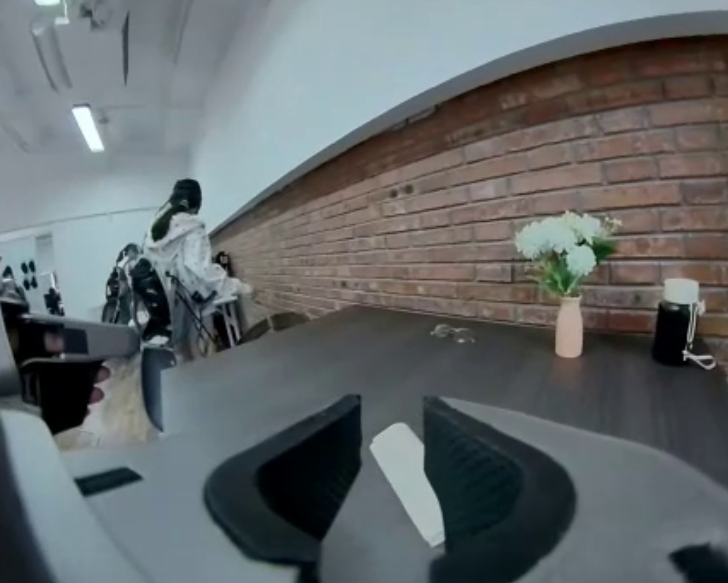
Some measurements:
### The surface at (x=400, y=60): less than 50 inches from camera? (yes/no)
Yes

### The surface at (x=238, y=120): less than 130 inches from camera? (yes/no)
Yes

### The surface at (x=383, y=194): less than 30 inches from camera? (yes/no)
No

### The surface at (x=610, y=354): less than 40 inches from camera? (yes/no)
Yes

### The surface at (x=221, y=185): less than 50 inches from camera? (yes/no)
No

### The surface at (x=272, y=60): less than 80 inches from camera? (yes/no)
Yes

